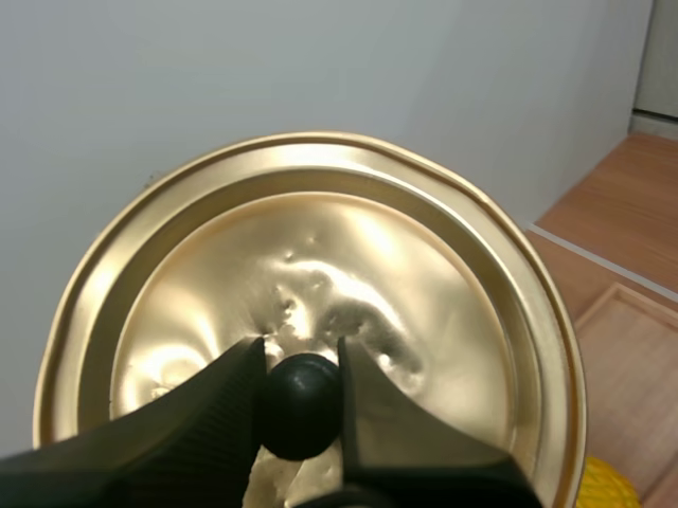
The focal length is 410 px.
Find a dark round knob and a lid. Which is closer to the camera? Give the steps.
Dark round knob: at (298, 410), depth ≈ 11.1 cm
Lid: at (304, 240), depth ≈ 14.5 cm
Depths: 11.1 < 14.5
Closer to the camera: dark round knob
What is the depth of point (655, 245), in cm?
55.8
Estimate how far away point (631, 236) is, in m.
0.578
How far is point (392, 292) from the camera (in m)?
0.142
